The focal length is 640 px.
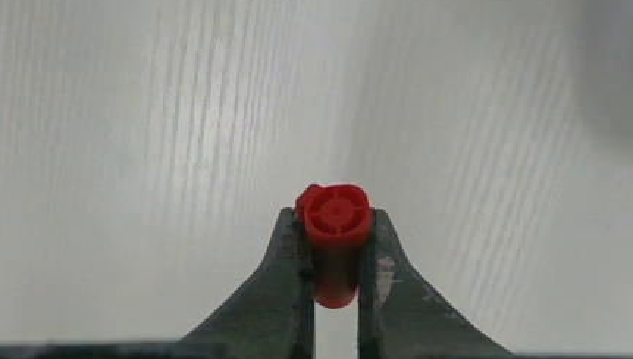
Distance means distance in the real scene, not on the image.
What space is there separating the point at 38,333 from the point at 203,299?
0.226ft

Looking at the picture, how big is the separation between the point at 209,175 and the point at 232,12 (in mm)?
60

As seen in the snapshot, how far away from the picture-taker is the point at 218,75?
22.4 centimetres

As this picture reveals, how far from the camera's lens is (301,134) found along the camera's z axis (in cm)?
22.9

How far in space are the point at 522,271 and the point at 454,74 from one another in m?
0.08

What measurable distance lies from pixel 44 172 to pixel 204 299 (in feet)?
0.25

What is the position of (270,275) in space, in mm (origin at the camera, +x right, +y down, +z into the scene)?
(-7, 15, 103)

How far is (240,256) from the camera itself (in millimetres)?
245

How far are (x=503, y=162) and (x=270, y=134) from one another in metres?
0.09

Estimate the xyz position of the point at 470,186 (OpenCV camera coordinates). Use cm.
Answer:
(5.7, 0.2, 23.1)

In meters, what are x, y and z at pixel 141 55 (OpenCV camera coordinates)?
(-0.061, -0.044, 0.223)

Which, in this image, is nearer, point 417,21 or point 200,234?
point 417,21

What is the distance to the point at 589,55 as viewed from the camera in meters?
0.21

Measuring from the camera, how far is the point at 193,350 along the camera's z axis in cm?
3.6

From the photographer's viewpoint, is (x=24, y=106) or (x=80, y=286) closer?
(x=24, y=106)

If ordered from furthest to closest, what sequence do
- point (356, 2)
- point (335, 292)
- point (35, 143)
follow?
point (35, 143)
point (356, 2)
point (335, 292)

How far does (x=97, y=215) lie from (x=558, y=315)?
0.595 feet

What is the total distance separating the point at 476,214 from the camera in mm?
235

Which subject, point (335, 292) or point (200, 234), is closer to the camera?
point (335, 292)

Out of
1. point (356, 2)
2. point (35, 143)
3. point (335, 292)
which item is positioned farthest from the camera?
point (35, 143)

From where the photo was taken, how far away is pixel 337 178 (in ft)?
0.77

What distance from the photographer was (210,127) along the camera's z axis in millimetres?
230

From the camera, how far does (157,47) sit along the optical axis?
0.22 meters
